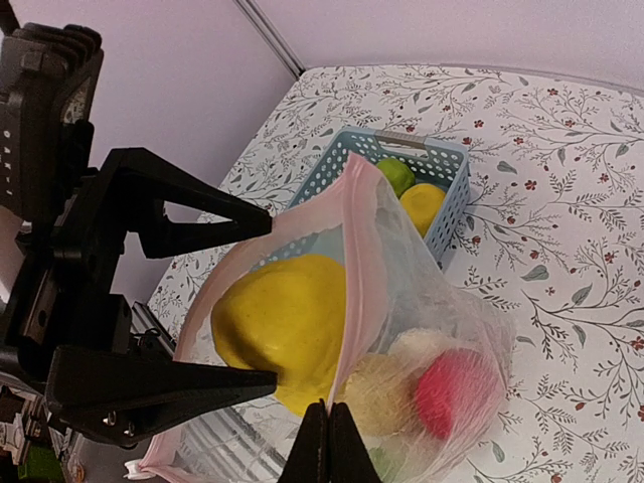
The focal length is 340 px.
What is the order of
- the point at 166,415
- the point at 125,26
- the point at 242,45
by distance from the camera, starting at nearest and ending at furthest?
the point at 166,415 → the point at 125,26 → the point at 242,45

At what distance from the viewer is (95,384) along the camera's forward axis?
81mm

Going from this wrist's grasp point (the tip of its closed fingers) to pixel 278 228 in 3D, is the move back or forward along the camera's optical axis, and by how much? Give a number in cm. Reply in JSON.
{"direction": "forward", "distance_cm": 9.0}

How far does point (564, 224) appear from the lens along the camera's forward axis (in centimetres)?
35.0

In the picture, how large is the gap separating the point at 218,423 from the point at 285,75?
0.835 meters

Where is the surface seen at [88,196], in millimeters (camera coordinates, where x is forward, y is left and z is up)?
(122, 101, 18)

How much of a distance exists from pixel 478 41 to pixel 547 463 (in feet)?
2.092

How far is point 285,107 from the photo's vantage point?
0.777m

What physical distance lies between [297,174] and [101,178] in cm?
51.6

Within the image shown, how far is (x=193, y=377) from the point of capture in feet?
0.331

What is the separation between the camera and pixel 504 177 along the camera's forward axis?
42.0 centimetres

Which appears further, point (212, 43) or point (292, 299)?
point (212, 43)

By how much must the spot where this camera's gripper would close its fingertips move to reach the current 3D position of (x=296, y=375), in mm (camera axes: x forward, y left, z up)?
(34, 12, -1)

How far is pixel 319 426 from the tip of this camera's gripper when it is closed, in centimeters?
1.6

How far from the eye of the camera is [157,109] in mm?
643

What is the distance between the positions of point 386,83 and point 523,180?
0.359 meters

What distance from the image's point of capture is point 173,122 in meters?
0.681

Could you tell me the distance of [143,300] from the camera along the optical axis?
29.20 inches

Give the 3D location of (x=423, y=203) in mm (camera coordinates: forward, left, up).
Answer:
(401, -120, 43)

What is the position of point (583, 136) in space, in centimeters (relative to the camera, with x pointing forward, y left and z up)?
(37.8, -37.0, 14.8)

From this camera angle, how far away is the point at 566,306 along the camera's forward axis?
1.021 ft

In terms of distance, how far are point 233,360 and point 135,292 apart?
715 mm

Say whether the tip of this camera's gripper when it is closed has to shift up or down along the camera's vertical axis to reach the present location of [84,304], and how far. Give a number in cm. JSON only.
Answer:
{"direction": "up", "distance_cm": 2.5}

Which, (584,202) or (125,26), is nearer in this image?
(584,202)

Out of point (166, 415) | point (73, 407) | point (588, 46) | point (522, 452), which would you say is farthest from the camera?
point (588, 46)

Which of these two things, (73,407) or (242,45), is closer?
(73,407)

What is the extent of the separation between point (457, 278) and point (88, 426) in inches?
15.52
